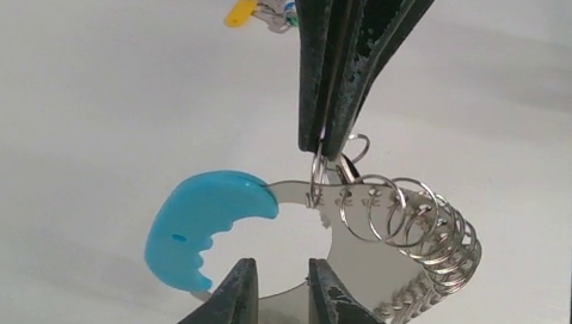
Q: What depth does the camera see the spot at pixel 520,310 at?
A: About 31.4cm
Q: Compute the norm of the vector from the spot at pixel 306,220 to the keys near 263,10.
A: About 27.7cm
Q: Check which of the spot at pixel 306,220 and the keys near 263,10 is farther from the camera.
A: The keys near 263,10
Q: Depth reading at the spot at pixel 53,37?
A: About 54.6cm
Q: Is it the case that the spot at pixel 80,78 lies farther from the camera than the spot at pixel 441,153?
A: Yep
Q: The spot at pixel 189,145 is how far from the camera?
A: About 42.8cm
